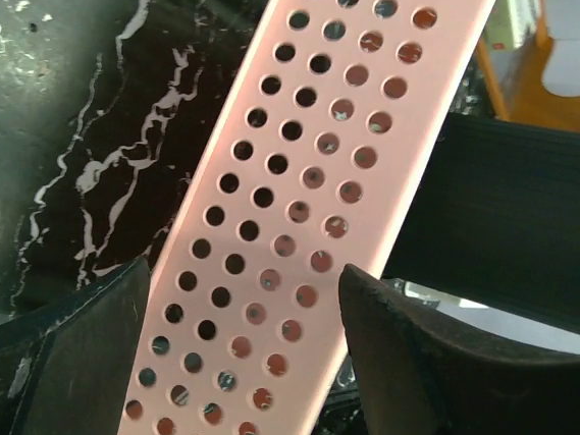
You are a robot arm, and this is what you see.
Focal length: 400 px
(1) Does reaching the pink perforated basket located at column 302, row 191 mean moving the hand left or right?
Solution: Right.
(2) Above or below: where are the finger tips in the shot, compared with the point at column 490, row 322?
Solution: Above.
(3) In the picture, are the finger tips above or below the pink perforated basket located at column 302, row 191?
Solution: Below.
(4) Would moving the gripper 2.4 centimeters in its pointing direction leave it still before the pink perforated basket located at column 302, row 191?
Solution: Yes.
